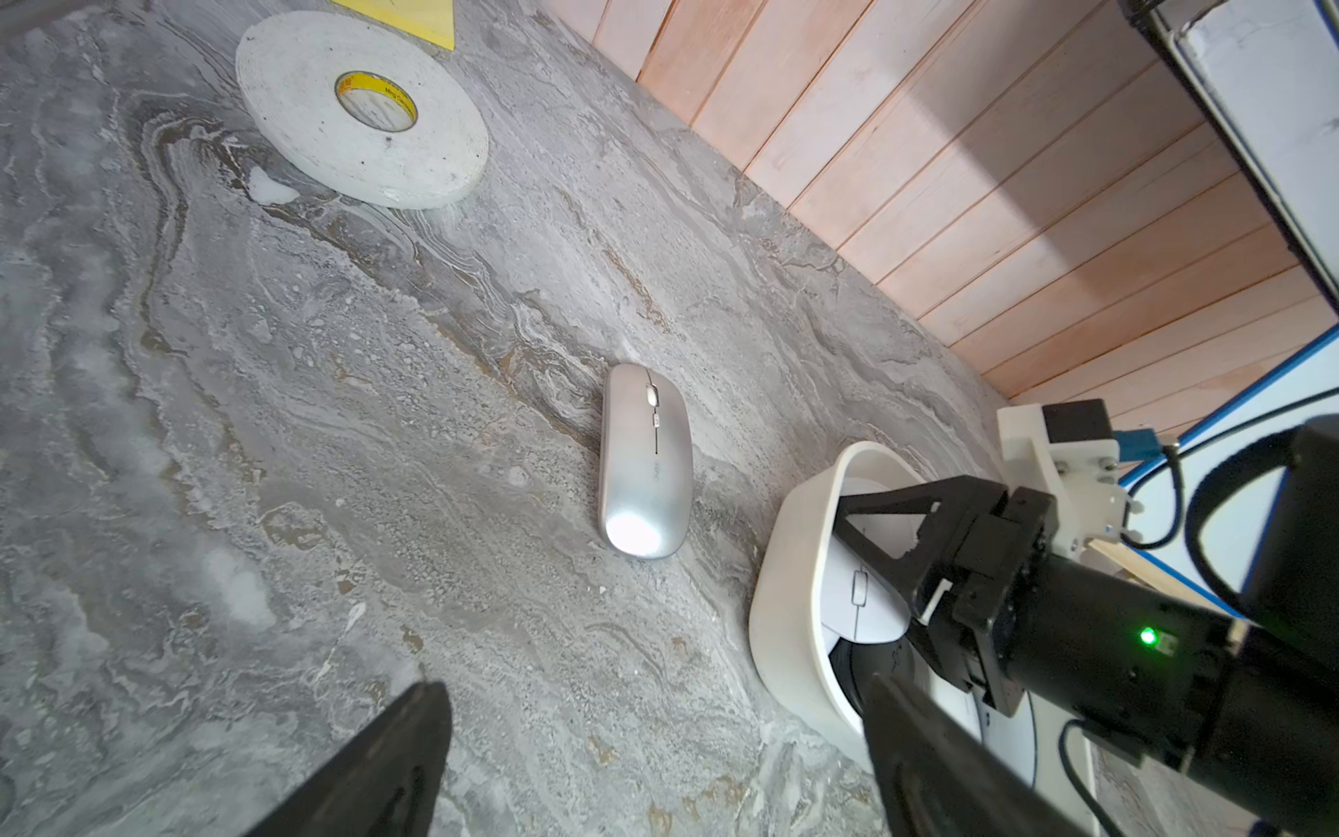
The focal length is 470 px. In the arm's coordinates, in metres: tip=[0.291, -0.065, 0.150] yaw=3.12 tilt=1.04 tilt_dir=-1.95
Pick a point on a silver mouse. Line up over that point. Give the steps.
Silver mouse: pixel (646, 463)
Where the gripper would land: (495, 690)
Offset right in the picture ≈ 0.060 m
Offset up in the picture ≈ 0.101 m
Picture right, in the arm's axes = (cos(yaw), sin(yaw)) = (cos(3.12), sin(3.12)) = (-1.000, 0.022)
Picture up, in the arm's axes = (-sin(yaw), cos(yaw)) = (-0.022, -1.000)
Move = offset right × picture right + offset up × picture up = 0.060 × (-1.000, 0.022) + 0.101 × (-0.022, -1.000) = (-0.062, -0.100) m
Target = tip + move = (0.291, -0.065) + (-0.062, -0.100) = (0.229, -0.165) m
Distance to move = √((-0.062)² + (-0.100)²) = 0.118 m
Lined up to begin with (within 0.02 m)? 0.118 ≥ 0.02, so no
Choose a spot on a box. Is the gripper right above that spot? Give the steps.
Box: pixel (789, 582)
Where the gripper would land: (495, 690)
Offset right in the picture ≈ 0.135 m
Offset up in the picture ≈ 0.046 m
Picture right, in the arm's axes = (cos(yaw), sin(yaw)) = (cos(3.12), sin(3.12)) = (-1.000, 0.022)
Picture up, in the arm's axes = (-sin(yaw), cos(yaw)) = (-0.022, -1.000)
Move = offset right × picture right + offset up × picture up = 0.135 × (-1.000, 0.022) + 0.046 × (-0.022, -1.000) = (-0.136, -0.043) m
Target = tip + move = (0.291, -0.065) + (-0.136, -0.043) = (0.155, -0.108) m
Distance to move = √((-0.136)² + (-0.043)²) = 0.143 m
Lined up (within 0.02 m)? 0.143 ≥ 0.02, so no
